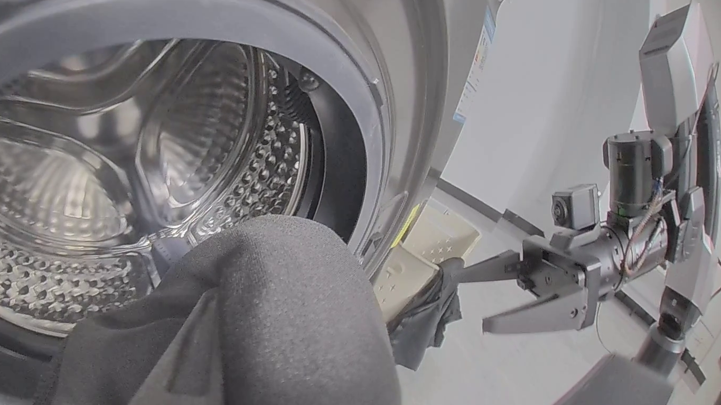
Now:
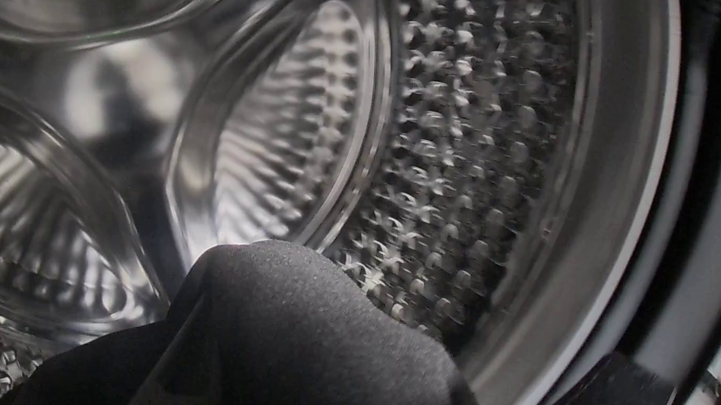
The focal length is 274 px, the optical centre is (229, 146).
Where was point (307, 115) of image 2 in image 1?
[210, 109]
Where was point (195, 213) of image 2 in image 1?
[152, 169]
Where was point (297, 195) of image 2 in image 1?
[211, 154]
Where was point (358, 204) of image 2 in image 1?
[249, 156]
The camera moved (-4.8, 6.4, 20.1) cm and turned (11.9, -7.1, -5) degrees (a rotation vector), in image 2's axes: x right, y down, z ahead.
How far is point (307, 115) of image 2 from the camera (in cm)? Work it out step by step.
Same point in image 1: (210, 109)
Lens distortion: small
With the camera's turn undone = (210, 109) rotated by (-11.9, 7.1, 5) degrees = (245, 166)
Shift in x = 245 - 307 = -62 px
Pixels from centre = 245 - 229 = 16 px
Depth = (focal length * move right - pixels from centre * move ahead) / shift = (274 * (-4.8) - 16 * 20.1) / (-62) = (-1315.2 - 321.6) / (-62) = -1636.8 / (-62) = 26.4 cm
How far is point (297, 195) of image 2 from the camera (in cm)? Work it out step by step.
Same point in image 1: (211, 154)
Lens distortion: small
With the camera's turn undone = (211, 154) rotated by (-11.9, 7.1, 5) degrees = (242, 212)
Shift in x = 242 - 297 = -55 px
Pixels from centre = 242 - 229 = 13 px
Depth = (focal length * move right - pixels from centre * move ahead) / shift = (274 * (-4.8) - 13 * 20.1) / (-55) = (-1315.2 - 261.3) / (-55) = -1576.5 / (-55) = 28.7 cm
